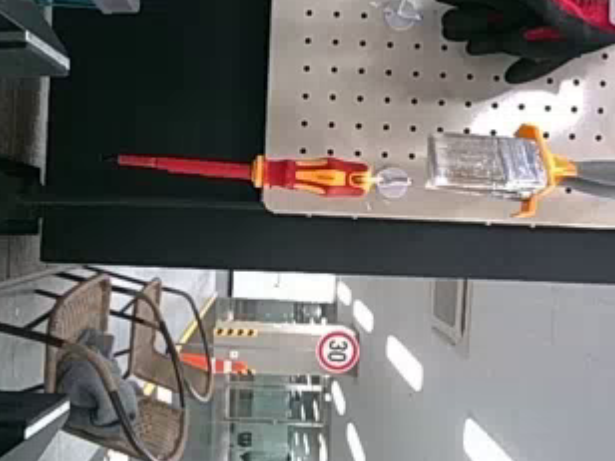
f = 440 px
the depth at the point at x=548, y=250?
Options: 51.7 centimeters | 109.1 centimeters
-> 51.7 centimeters
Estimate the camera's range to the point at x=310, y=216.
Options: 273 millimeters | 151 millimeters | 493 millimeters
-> 493 millimeters
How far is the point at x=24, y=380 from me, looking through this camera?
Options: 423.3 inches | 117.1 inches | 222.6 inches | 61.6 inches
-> 61.6 inches
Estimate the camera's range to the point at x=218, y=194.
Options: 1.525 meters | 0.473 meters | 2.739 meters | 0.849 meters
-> 0.473 meters
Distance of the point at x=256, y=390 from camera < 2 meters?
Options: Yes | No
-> No
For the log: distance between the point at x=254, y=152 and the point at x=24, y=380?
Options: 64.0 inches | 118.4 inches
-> 64.0 inches
